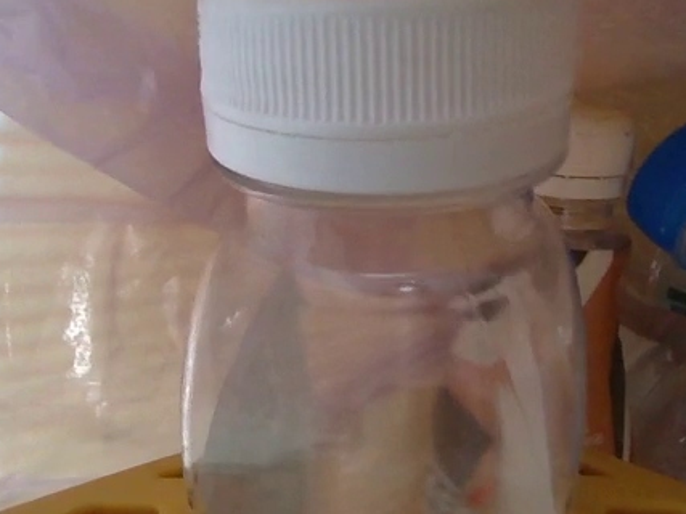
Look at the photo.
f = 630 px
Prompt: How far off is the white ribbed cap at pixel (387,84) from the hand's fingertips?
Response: roughly 0.061 m

